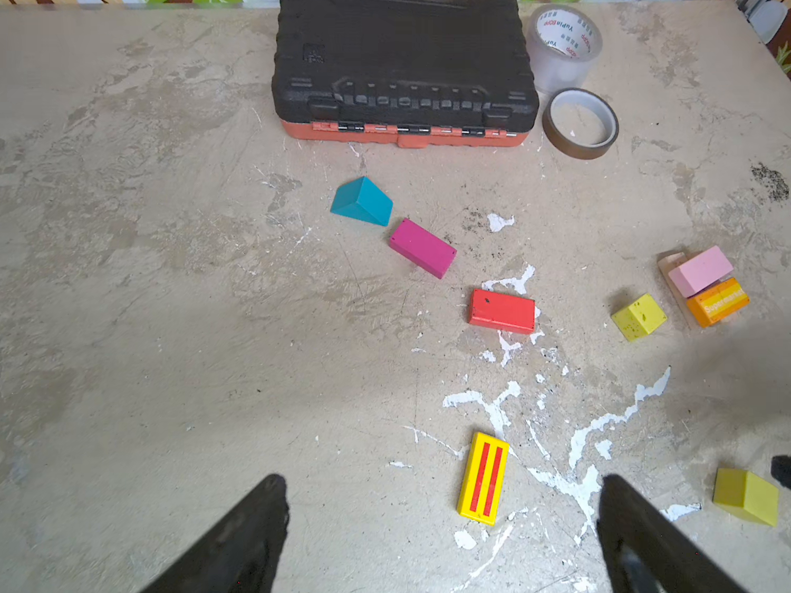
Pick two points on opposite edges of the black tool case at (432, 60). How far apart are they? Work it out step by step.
True size ≈ 25.7 cm
Edges: (275, 59), (528, 62)
Size in the image = √((528 − 275)² + (62 − 59)²) = 253 px
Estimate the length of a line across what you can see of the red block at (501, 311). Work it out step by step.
True size ≈ 6.1 cm
Edges: (470, 306), (534, 318)
Size in the image = √((534 − 470)² + (318 − 306)²) = 65 px
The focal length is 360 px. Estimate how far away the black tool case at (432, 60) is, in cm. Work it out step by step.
Depth = focal length × true size ÷ size in the image = 360 × 25.7 ÷ 253 = 36.6 cm
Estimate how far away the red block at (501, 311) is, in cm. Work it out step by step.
Depth = focal length × true size ÷ size in the image = 360 × 6.1 ÷ 65 = 33.8 cm
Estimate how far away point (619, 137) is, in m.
0.450
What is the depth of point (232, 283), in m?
0.315
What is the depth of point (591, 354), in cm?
34.3
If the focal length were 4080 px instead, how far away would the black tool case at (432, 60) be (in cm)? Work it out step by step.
Depth = focal length × true size ÷ size in the image = 4080 × 25.7 ÷ 253 = 414.5 cm
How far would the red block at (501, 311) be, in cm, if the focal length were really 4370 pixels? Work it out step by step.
Depth = focal length × true size ÷ size in the image = 4370 × 6.1 ÷ 65 = 410.1 cm
